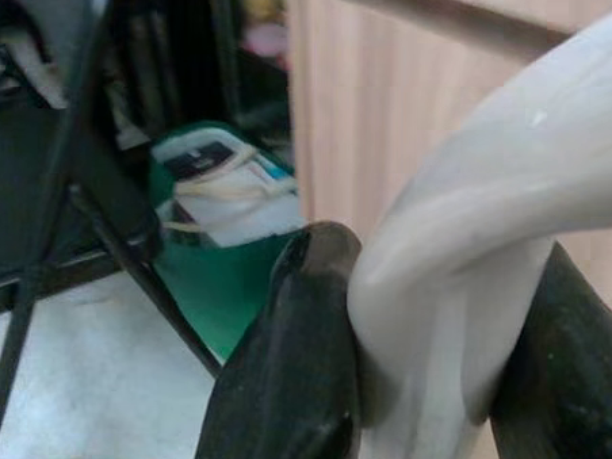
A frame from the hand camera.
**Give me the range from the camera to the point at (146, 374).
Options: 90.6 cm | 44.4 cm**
90.6 cm

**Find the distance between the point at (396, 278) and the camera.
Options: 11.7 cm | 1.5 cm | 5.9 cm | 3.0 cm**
5.9 cm

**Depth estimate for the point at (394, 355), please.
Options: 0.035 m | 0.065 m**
0.065 m

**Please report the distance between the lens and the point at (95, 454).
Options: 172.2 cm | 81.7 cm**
81.7 cm

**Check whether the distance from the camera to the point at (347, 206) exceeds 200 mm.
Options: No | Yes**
Yes

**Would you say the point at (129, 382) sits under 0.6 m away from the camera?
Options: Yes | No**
No

